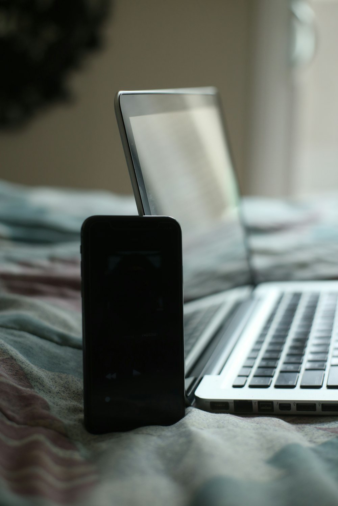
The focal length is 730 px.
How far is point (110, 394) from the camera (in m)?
0.485
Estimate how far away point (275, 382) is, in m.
0.523
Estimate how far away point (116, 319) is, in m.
0.489
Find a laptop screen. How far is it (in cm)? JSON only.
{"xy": [189, 183], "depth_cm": 73.6}
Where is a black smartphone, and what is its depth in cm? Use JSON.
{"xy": [133, 322], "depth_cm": 49.2}
